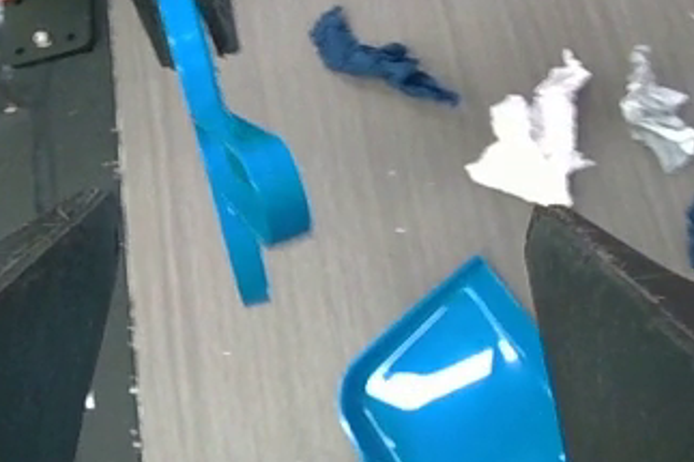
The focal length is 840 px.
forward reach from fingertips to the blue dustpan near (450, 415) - 82 mm.
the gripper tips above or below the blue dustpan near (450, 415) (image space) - Above.
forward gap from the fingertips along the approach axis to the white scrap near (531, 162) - 194 mm.
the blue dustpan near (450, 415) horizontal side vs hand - Right.
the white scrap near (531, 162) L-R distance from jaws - 109 mm to the right.
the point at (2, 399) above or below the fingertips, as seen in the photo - Below.
